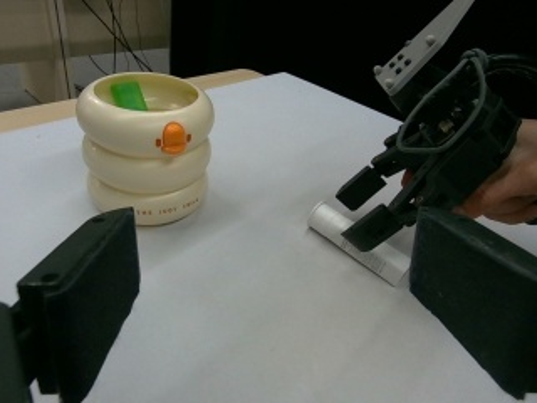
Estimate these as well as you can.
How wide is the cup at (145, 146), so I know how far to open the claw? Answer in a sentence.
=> Width-wise, the cup at (145, 146) comes in at 0.09m.
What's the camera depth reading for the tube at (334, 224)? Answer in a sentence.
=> Along the camera's viewing axis, the tube at (334, 224) is 0.30m out.
